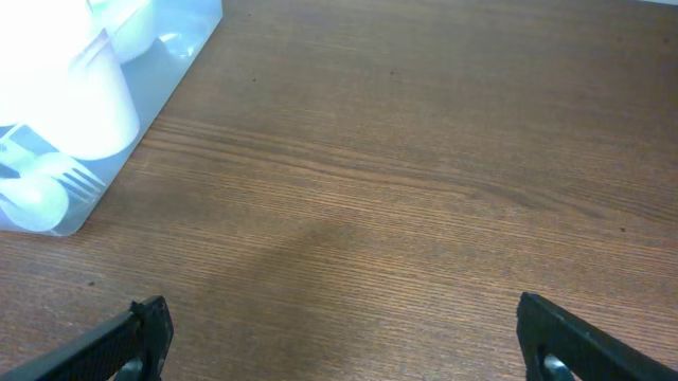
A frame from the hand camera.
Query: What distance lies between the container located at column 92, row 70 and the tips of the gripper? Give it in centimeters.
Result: 20.9 centimetres
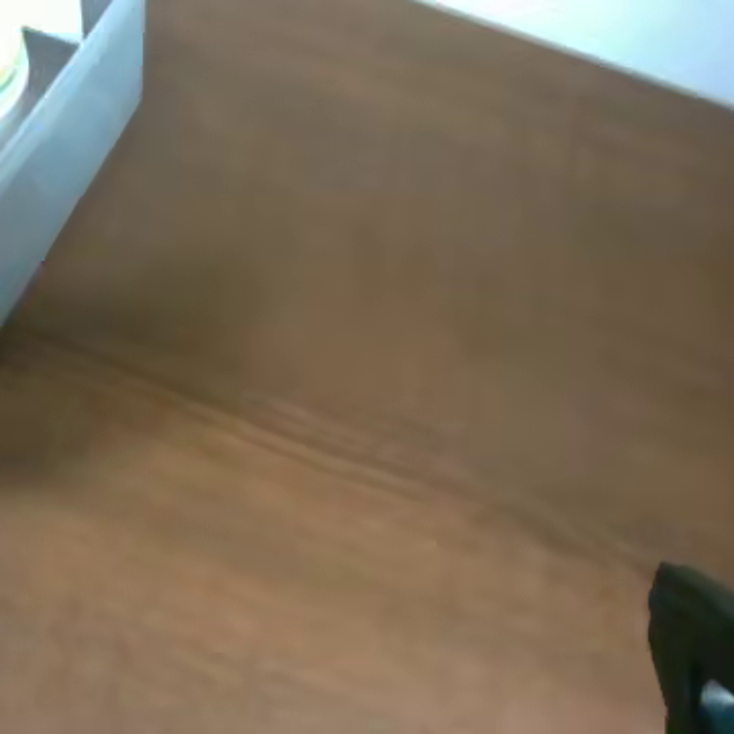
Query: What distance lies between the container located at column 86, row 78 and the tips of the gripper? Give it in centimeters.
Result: 31.6 centimetres
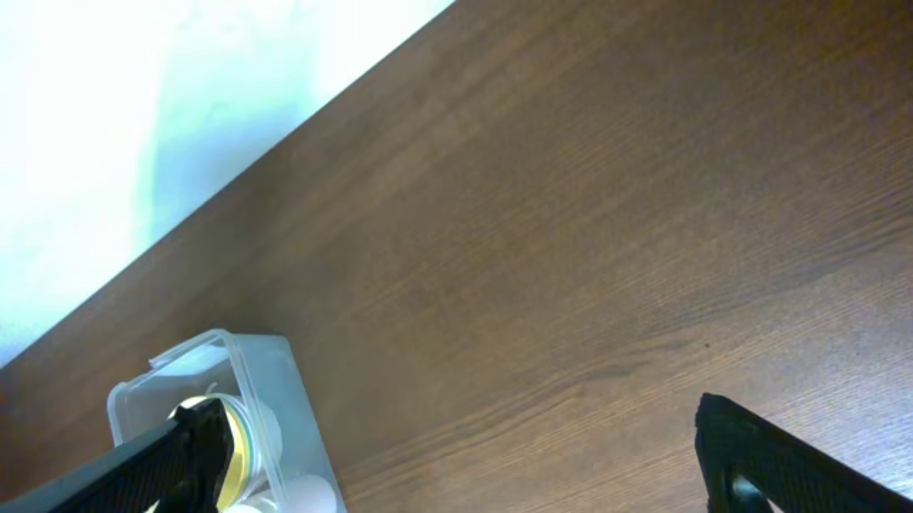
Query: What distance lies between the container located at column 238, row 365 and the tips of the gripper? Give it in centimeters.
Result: 40.2 centimetres
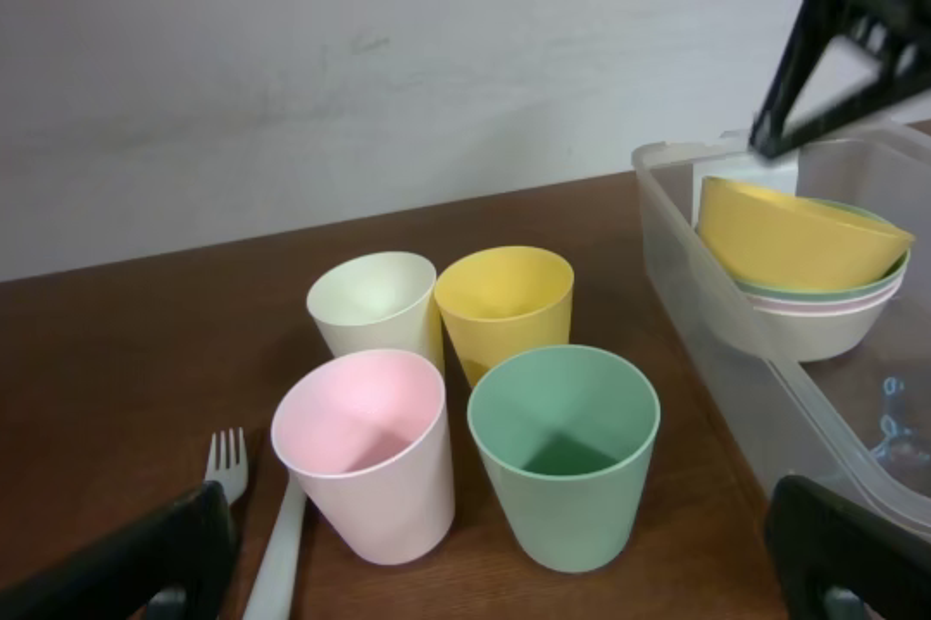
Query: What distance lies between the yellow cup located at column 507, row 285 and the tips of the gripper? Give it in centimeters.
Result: 25.5 centimetres
